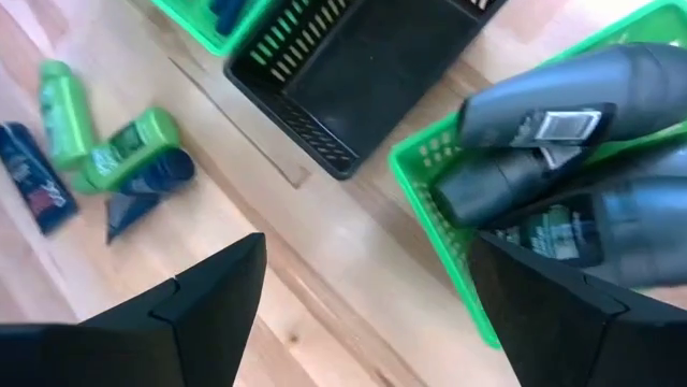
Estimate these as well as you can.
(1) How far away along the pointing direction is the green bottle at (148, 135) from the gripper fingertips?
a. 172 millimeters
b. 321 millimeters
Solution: a
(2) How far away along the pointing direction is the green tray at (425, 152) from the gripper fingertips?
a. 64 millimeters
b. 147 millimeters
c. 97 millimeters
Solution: c
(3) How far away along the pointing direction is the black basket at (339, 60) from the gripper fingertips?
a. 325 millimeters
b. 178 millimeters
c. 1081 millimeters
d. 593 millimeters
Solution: b
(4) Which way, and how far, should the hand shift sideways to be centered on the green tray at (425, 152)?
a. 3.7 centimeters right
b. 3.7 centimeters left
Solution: a
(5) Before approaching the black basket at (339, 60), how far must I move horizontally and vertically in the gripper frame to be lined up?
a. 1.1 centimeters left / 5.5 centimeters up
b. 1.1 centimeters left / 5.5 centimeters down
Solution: a
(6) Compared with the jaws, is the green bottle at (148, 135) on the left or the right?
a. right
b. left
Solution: b
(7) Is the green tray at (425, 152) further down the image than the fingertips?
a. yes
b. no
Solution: b
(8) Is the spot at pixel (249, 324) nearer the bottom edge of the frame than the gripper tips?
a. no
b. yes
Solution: b
